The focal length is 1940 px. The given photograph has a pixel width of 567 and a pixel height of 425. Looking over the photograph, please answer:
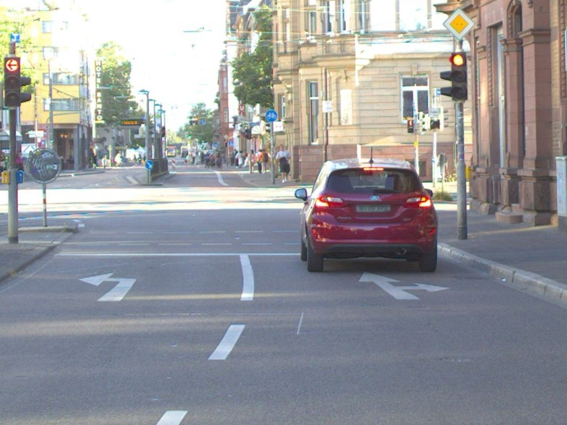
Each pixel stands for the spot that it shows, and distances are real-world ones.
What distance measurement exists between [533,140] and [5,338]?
74.3 ft

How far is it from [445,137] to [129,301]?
5365 cm

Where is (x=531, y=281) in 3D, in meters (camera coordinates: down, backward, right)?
(0.82, -23.24, 2.97)

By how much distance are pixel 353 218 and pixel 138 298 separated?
4.86 meters

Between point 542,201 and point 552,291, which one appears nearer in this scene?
point 552,291

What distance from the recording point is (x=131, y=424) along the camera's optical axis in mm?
11110

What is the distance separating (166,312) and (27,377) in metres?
5.60

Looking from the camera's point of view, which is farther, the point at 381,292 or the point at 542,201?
the point at 542,201

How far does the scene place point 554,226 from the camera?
114 ft

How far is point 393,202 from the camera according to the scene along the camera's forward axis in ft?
80.7

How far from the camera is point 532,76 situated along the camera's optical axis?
37714 millimetres

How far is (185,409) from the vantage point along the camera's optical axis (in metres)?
11.8

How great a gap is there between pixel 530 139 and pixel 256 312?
19510 millimetres

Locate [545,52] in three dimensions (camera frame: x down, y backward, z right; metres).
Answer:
(-2.92, -35.52, 4.82)

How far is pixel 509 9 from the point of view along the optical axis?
130 feet

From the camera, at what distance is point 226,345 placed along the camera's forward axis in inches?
627

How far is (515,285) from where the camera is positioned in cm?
2321

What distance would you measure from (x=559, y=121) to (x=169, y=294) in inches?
593

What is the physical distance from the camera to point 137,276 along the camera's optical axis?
24.7 m

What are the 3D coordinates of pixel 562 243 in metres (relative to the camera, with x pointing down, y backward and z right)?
(0.47, -29.86, 4.30)
